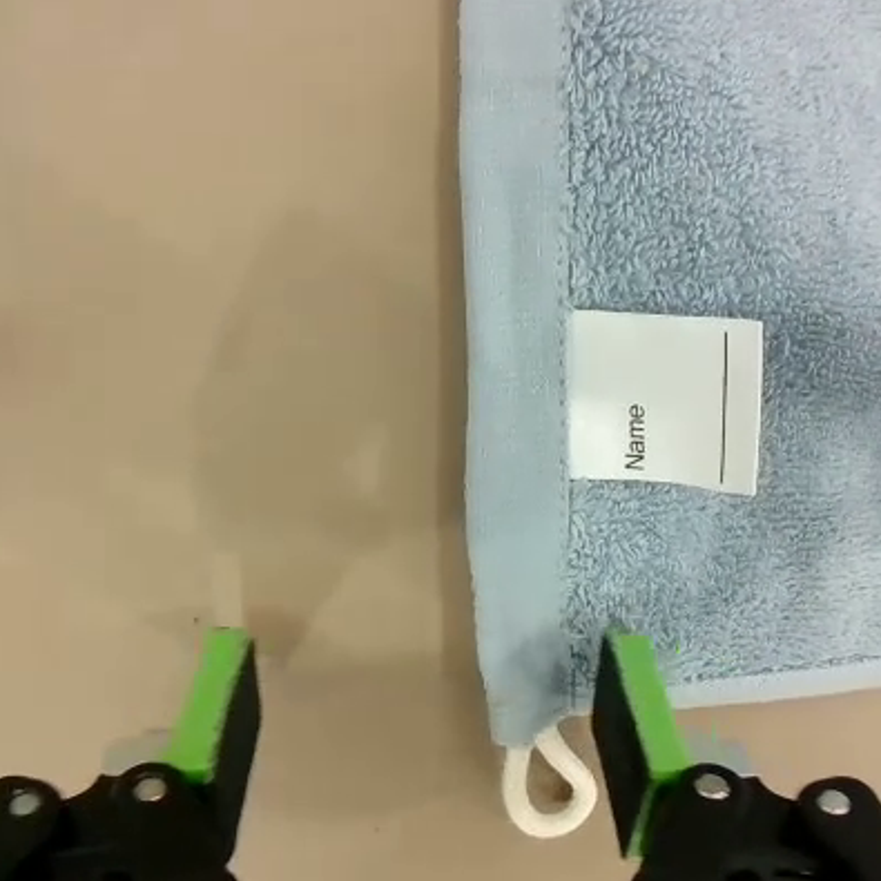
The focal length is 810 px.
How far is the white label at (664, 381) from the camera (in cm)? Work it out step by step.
Physical span ≈ 3.0 cm
Endpoints: (658, 480), (668, 317)
Span in pixels = √((668 - 658)² + (480 - 317)²) = 163 px
Distance from the camera = focal length × physical span / span in pixels = 810 × 3.0 / 163 = 14.9 cm
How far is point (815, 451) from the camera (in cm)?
14.3
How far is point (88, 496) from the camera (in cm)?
14.7
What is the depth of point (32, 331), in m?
0.14
